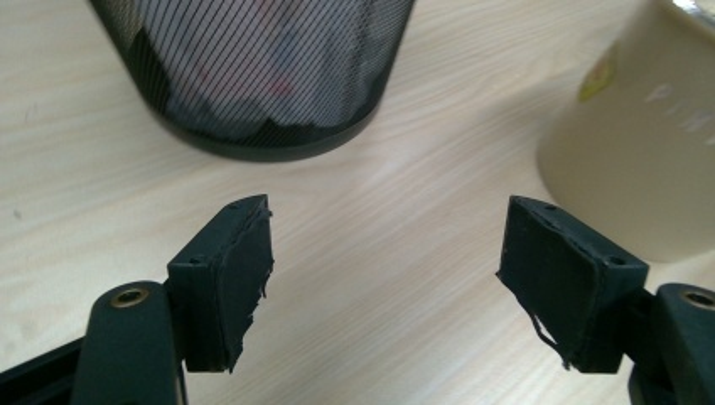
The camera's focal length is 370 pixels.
camera-to-container at (626, 152) distance = 20.4 centimetres
the container at (626, 152) distance from the spot at (484, 151) = 9.4 centimetres
farther target (the spot at (434, 179), the spot at (491, 338)) = The spot at (434, 179)
